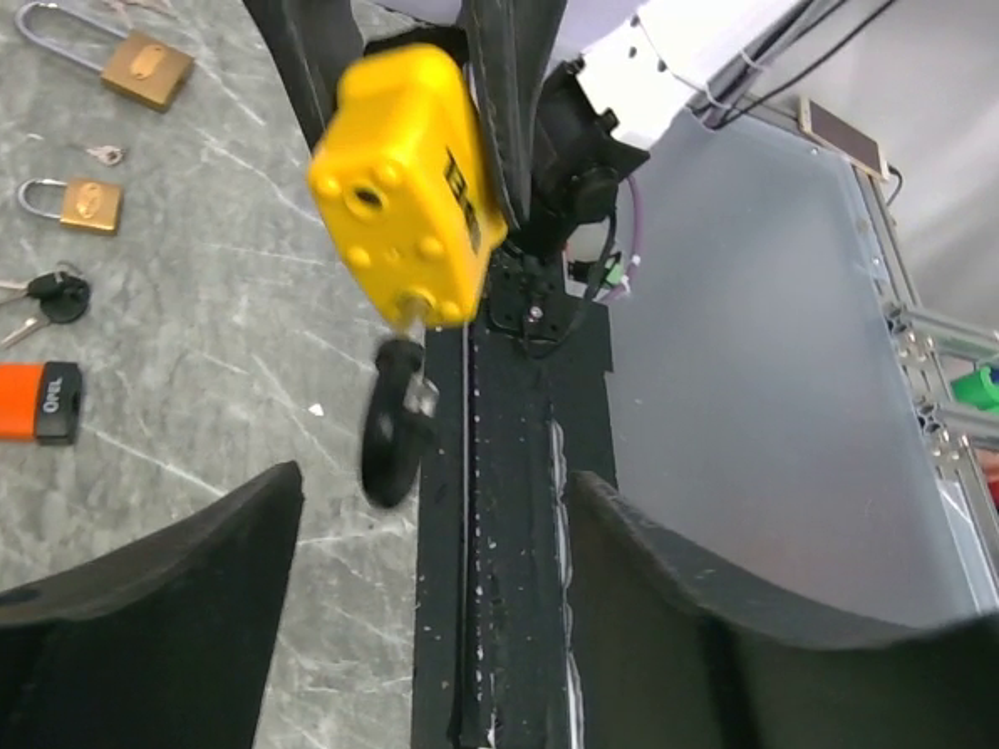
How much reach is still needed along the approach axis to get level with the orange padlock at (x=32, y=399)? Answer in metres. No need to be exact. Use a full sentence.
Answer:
The forward distance from the fingertips along the tool axis to the orange padlock at (x=32, y=399) is 0.14 metres.
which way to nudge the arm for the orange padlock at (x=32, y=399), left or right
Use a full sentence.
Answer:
The orange padlock at (x=32, y=399) is positioned to the gripper's left.
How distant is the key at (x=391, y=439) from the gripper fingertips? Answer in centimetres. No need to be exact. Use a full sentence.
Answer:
The distance separating the key at (x=391, y=439) from the fingertips is 3 centimetres.
